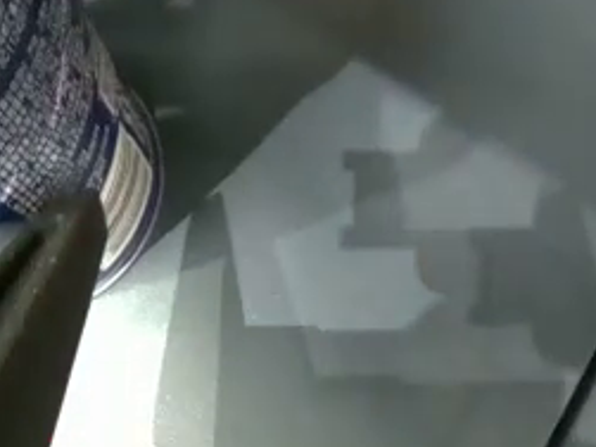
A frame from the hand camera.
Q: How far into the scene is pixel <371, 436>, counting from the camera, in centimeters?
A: 18.6 cm
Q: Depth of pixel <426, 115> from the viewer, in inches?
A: 8.2 in
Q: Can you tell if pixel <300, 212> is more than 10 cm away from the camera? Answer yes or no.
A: yes
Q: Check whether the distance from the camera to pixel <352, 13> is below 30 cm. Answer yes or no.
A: yes
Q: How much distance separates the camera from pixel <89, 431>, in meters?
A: 0.190 m
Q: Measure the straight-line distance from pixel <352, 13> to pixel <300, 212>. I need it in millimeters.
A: 58 mm
